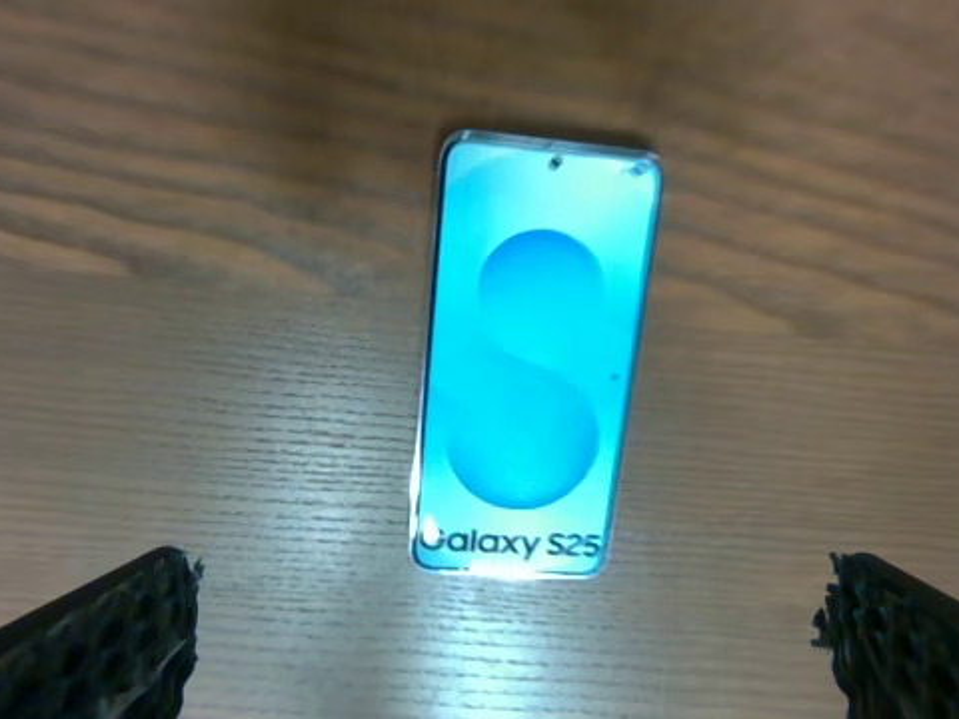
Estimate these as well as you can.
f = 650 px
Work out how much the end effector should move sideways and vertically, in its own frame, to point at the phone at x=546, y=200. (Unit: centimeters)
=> 1.2 centimeters to the right, 2.9 centimeters up
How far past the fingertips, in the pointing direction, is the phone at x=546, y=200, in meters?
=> about 0.130 meters
